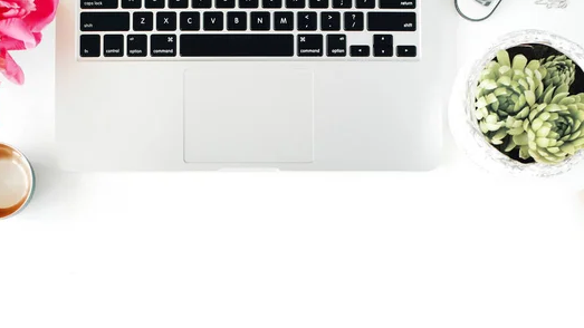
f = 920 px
Need depth of the shift key at pixel (x=105, y=21) from the camera. In centimetres, please. Leave out the unit. 73.7
Need depth of the spacebar key at pixel (x=236, y=46) from the camera. In centimetres, please. Leave out the unit. 74.1
Need depth of the spot at (x=181, y=162) from the camera. In centimetres, please. Leave out the unit. 74.9
Need depth of the spot at (x=535, y=326) from the camera. In centimetres, please. Leave out the unit. 77.9
